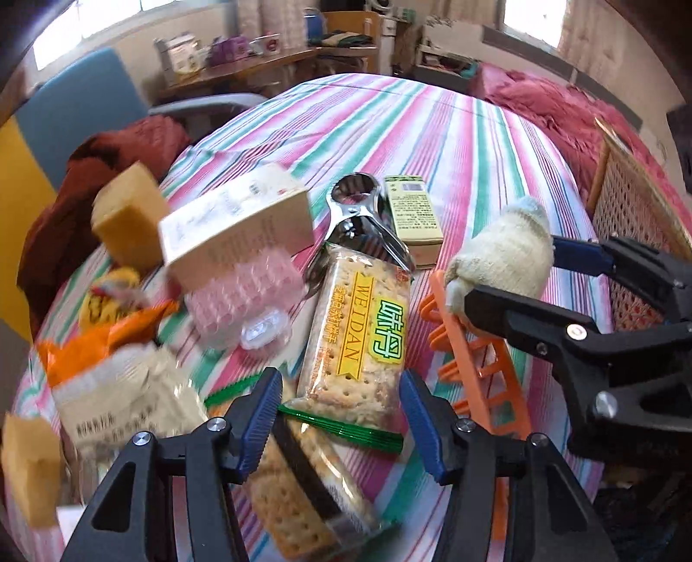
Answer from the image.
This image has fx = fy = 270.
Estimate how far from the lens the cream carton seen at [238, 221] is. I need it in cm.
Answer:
It's 14.2 centimeters away.
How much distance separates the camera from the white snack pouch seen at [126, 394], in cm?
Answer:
Looks like 8.8 centimeters.
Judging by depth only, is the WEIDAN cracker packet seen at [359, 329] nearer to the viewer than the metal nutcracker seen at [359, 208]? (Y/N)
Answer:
Y
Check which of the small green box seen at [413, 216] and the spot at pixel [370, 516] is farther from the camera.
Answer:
I'd go with the small green box seen at [413, 216].
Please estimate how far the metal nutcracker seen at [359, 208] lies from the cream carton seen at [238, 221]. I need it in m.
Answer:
0.083 meters
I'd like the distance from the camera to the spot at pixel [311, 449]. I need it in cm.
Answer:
Its depth is about 10.8 centimeters.
